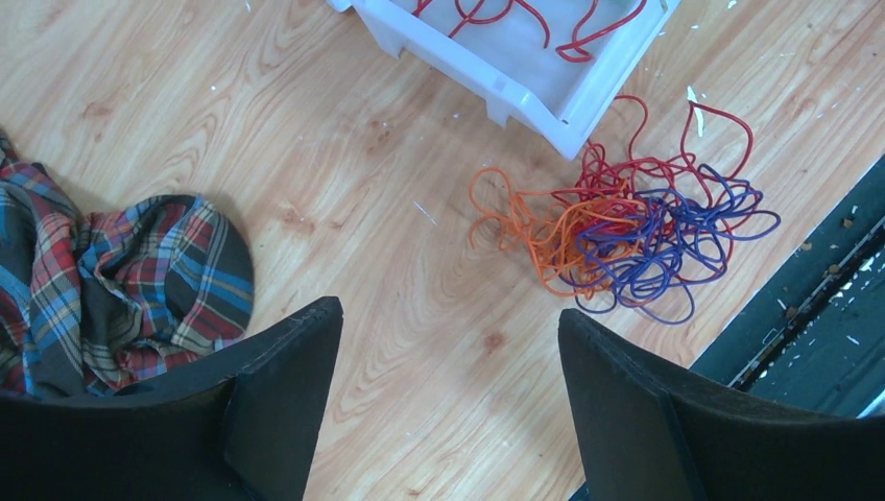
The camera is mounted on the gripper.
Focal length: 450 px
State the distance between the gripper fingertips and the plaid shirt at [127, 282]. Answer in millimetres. 281
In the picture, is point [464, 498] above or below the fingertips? below
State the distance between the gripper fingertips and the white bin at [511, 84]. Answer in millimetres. 142
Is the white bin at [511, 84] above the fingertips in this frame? yes
